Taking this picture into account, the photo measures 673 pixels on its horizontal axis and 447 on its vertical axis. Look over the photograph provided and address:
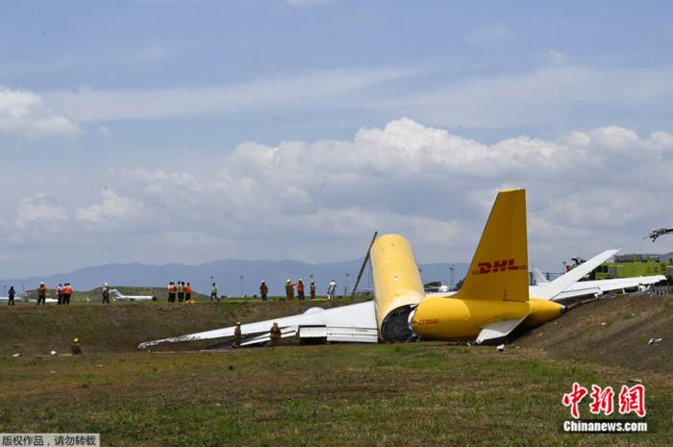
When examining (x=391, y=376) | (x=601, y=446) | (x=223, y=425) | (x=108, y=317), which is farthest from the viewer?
(x=108, y=317)

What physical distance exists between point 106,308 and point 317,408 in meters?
44.9

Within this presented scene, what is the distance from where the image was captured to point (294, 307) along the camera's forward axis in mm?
70000

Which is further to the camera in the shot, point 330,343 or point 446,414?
point 330,343

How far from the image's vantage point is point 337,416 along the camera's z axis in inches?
743

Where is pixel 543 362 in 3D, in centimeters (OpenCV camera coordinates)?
(605, 407, 2869)

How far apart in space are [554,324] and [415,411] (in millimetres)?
20329

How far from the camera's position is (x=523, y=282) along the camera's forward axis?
37.2 meters

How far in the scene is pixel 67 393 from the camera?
82.8 ft

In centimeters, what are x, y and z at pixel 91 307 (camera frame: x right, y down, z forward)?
(-1550, 530, 6225)

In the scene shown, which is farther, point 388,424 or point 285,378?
point 285,378

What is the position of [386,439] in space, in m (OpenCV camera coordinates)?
(0.82, 3.57, 16.20)

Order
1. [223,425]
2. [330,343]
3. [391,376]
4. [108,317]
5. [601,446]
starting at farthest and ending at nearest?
[108,317]
[330,343]
[391,376]
[223,425]
[601,446]

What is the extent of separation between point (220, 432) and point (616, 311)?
22257 millimetres

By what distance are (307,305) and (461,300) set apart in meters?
33.3

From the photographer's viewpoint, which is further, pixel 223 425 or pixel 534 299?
pixel 534 299

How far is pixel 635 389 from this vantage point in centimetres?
1994

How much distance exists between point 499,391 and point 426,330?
16.6 metres

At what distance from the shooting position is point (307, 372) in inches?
1145

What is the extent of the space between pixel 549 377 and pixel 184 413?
960 centimetres

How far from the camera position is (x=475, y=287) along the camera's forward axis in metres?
37.7

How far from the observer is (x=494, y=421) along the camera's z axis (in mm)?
17719

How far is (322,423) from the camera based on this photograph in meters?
18.1
